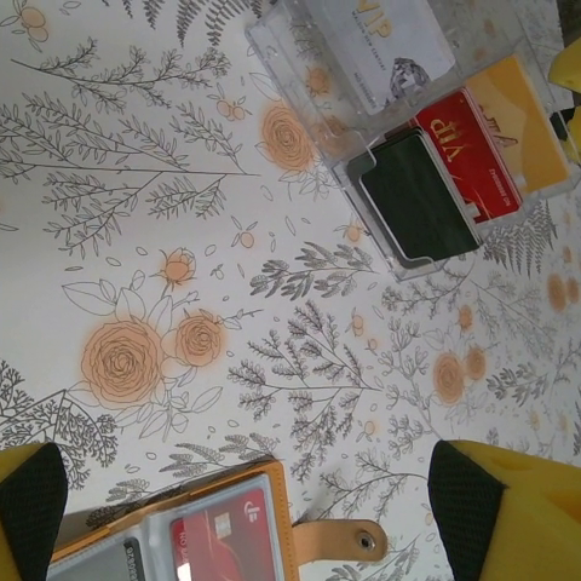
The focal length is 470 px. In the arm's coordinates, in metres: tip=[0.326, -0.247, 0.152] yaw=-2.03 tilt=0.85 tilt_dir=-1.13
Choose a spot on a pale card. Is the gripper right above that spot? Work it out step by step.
Pale card: pixel (380, 30)
Going straight down, the gripper lands at: (66, 418)
Error right in the picture ≈ 0.153 m
Error up in the picture ≈ 0.215 m
Picture right, in the arm's axes = (cos(yaw), sin(yaw)) = (cos(-2.03), sin(-2.03)) = (-0.443, -0.896)
Picture up, in the arm's axes = (-sin(yaw), cos(yaw)) = (0.896, -0.443)
Move = error right × picture right + error up × picture up = 0.153 × (-0.443, -0.896) + 0.215 × (0.896, -0.443) = (0.125, -0.232) m
New position = tip + move = (0.326, -0.247) + (0.125, -0.232) = (0.451, -0.479) m
Length of the move = √(0.125² + (-0.232)²) = 0.264 m
Lined up (within 0.02 m)? 0.264 ≥ 0.02, so no
